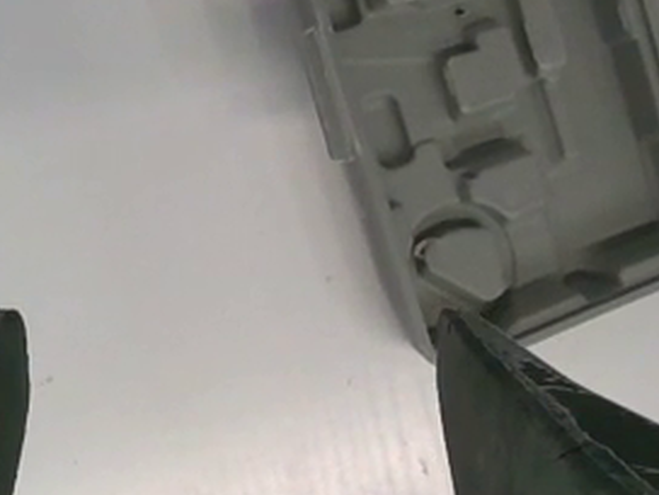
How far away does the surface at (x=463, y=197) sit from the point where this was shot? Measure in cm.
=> 32.7 cm
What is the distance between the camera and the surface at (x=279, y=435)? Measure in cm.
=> 32.2 cm
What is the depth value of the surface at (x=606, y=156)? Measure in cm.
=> 35.2 cm
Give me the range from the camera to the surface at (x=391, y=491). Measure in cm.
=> 33.7 cm
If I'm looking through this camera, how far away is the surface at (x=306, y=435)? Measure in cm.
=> 32.5 cm
